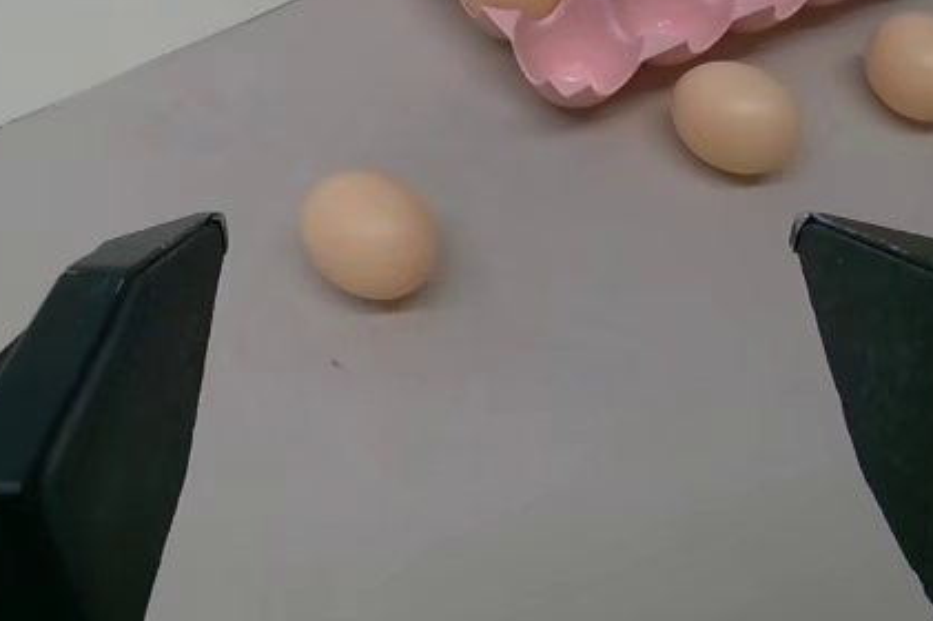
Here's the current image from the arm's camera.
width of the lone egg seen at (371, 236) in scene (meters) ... 0.043
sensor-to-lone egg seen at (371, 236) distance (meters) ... 0.265
